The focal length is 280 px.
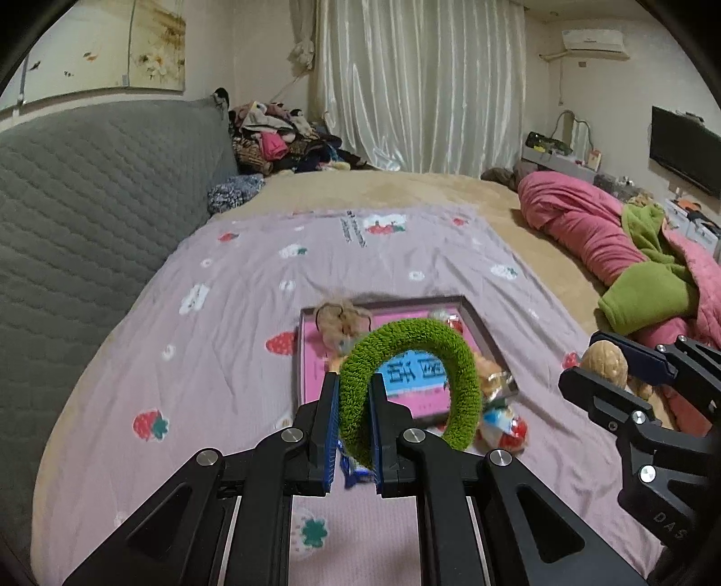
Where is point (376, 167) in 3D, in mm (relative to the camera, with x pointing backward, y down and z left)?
(-2090, -1175, -165)

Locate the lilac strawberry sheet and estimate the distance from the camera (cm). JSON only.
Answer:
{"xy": [225, 360], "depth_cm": 40.8}

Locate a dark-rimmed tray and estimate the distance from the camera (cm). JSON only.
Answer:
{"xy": [480, 325], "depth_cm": 44.8}

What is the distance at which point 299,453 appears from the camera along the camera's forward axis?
0.247 ft

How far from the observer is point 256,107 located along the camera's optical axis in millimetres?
1459

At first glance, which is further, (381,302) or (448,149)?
(448,149)

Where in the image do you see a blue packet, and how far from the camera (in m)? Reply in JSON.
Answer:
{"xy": [354, 471], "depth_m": 0.271}

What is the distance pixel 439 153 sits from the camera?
2.30m

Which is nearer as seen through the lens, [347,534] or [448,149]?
[347,534]

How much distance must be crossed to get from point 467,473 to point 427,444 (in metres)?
0.02

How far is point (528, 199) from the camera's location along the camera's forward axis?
816mm

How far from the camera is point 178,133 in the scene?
793 millimetres

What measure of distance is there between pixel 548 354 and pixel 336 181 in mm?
1193

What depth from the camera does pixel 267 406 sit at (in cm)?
35.3

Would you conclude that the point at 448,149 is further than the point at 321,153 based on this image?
Yes

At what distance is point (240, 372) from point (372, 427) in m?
0.36

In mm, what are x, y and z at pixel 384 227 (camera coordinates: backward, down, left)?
(-785, -238, -80)

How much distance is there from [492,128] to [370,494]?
10.417 ft

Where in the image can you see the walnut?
(604, 363)

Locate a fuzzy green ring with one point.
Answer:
(455,360)

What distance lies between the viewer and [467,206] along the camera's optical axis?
986 mm

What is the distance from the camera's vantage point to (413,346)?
123 millimetres

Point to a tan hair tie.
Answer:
(342, 320)
